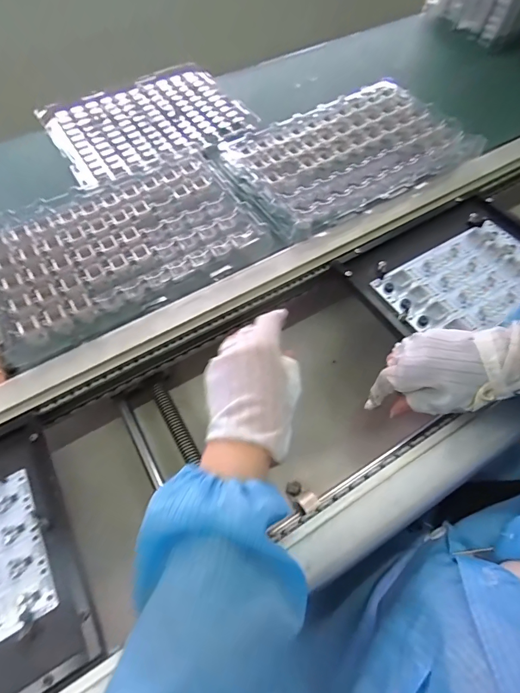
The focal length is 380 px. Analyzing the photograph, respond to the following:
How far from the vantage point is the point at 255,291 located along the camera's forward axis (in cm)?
48.0

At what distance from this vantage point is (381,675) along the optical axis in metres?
0.250

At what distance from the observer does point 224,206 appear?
51.5cm

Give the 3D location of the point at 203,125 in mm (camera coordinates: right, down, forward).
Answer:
(-93, -364, 632)

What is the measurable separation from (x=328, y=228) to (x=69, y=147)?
0.426 metres

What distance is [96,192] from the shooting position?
0.528m

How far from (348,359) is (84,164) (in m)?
0.498

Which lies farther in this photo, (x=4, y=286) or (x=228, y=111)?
(x=228, y=111)

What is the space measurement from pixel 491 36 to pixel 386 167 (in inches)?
23.87

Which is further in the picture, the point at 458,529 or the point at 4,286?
the point at 4,286

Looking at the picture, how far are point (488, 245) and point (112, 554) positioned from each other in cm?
61.3

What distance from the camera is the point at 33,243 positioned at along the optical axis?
19.10 inches

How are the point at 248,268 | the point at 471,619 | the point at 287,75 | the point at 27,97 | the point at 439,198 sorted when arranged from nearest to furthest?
the point at 471,619
the point at 248,268
the point at 439,198
the point at 27,97
the point at 287,75

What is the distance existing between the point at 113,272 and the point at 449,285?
0.413 metres

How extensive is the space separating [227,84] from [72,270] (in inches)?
37.02

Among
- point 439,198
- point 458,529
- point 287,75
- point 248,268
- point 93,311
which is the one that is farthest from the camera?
point 287,75

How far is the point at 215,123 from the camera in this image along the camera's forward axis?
632 millimetres

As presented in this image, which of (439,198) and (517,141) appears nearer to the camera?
(439,198)

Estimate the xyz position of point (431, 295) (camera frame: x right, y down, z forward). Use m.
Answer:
(0.210, -0.062, 0.469)

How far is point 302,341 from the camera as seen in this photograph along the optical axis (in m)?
0.593

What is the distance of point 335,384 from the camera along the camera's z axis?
594mm

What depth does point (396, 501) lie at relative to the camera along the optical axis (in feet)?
1.117

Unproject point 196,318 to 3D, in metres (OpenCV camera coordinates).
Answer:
(-0.077, -0.034, 0.462)
